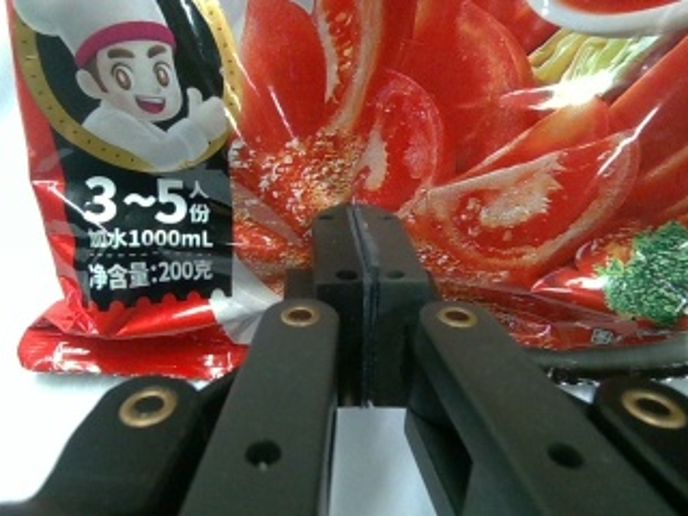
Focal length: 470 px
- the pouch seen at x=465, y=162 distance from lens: 11 centimetres
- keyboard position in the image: not in view
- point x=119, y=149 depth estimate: 10 centimetres
